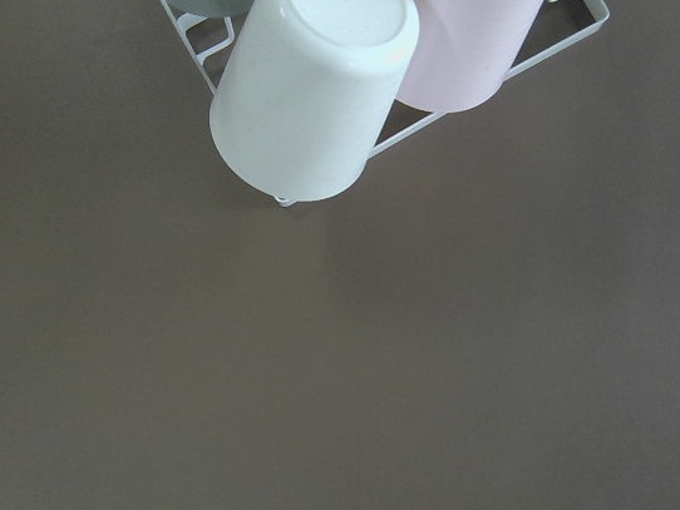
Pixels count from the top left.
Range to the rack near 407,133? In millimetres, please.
350 millimetres

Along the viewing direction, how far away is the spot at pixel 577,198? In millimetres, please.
346 millimetres

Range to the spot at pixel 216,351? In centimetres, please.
34.1 centimetres

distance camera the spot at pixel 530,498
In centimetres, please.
33.0 centimetres

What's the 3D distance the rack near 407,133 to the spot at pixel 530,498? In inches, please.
8.7 inches

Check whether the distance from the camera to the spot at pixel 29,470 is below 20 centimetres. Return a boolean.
false

